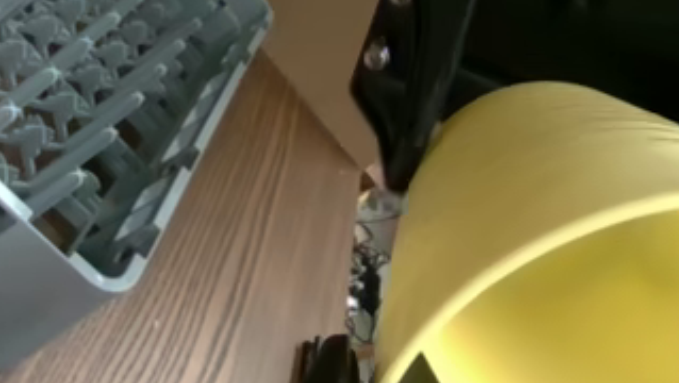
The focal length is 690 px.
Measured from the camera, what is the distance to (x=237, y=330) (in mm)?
617

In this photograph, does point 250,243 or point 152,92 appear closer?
point 152,92

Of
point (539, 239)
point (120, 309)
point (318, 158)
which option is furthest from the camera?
point (318, 158)

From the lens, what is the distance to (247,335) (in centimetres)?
62.7

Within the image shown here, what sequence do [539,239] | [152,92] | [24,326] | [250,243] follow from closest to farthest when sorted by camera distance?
1. [539,239]
2. [24,326]
3. [152,92]
4. [250,243]

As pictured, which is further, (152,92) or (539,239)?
(152,92)

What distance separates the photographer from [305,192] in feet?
2.762

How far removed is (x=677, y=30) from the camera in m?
0.171

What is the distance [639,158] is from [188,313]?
53.3cm

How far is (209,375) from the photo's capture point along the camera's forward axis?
56.2cm

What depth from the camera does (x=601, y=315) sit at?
5.10 inches

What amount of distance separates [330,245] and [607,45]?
0.668m

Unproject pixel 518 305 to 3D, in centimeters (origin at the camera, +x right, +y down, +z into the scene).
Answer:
(3.5, 2.2, 13.5)

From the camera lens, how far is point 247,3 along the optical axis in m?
0.754

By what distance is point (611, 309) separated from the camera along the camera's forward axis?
12.9 centimetres

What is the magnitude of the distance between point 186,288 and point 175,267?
20mm

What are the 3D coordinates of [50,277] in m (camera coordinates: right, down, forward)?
(-0.150, 0.044, 0.371)

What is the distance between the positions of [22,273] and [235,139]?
41.0 centimetres

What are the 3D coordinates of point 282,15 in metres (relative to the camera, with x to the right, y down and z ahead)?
(-0.069, -0.213, 0.825)

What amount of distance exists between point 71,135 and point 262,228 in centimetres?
23.6

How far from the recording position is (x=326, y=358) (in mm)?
86

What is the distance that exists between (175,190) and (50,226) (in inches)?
3.89

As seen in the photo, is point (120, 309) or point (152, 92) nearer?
point (120, 309)
